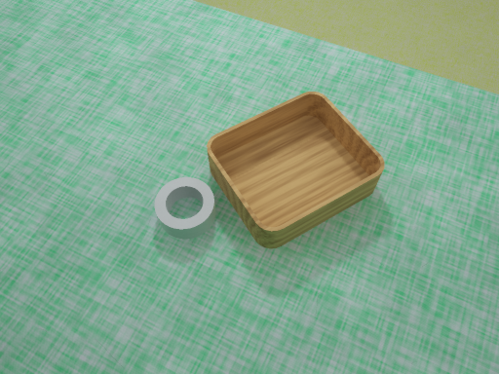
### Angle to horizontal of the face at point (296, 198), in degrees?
0°.

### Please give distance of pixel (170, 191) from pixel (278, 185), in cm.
9.7 centimetres.

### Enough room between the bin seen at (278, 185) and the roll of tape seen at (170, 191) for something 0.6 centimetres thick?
Yes.

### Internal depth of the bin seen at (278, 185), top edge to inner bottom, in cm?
3.1 centimetres.

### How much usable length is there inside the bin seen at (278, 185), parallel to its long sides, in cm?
11.9 centimetres.

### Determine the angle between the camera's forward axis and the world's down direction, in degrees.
31°.

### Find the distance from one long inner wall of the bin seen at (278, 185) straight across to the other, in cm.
10.2 centimetres.

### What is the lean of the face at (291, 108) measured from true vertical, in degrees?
0°.

